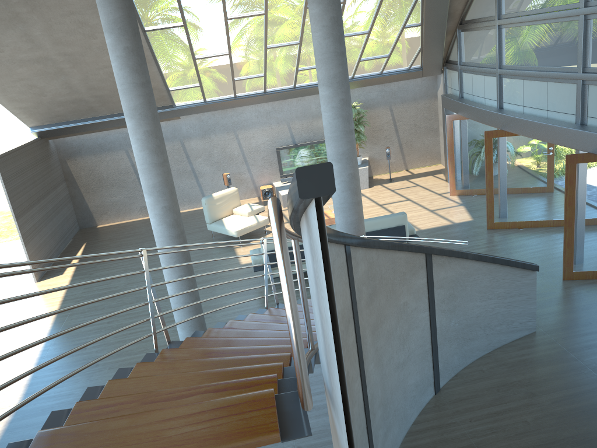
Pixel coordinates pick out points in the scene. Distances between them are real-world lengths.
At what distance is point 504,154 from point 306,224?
29.7 ft

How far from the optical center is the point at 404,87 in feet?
48.8

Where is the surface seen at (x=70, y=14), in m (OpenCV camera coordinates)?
(-3.85, -3.54, 8.75)

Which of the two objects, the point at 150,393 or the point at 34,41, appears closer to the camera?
the point at 150,393

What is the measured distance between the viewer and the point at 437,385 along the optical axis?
233 inches

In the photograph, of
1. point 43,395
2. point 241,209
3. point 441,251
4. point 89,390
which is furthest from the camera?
point 241,209

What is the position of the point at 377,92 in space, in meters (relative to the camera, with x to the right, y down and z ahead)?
(2.26, -3.76, 14.79)

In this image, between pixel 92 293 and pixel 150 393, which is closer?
pixel 150 393

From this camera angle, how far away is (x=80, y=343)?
828cm

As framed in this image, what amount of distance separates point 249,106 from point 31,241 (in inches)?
258

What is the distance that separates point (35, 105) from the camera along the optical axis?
1154 centimetres

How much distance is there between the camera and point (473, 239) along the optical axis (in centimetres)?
997

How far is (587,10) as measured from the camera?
7.10m

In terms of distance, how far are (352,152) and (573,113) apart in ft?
12.7

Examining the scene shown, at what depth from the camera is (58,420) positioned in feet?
7.75

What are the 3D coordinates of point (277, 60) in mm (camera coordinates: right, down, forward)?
(-480, -3687, 11655)

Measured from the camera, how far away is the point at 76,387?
7.11 metres

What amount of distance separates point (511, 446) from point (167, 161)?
482 cm

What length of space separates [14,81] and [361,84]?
26.6ft

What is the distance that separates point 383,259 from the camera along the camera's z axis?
463 cm

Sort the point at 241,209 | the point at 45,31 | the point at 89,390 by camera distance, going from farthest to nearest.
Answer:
the point at 241,209
the point at 45,31
the point at 89,390

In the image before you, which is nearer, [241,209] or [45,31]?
[45,31]

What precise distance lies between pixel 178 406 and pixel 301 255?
690 centimetres
